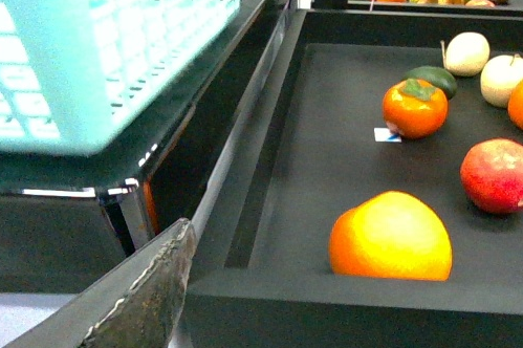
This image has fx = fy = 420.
How far is it, along the gripper's heading, from the fingertips to the turquoise plastic lattice basket located at (114, 7)? [meters]
Estimated 0.134 m.
I need to point straight at the turquoise plastic lattice basket located at (114, 7). How much left/right, how much up/down? [meters]
0.111 m left and 0.027 m up, then it's aligned.
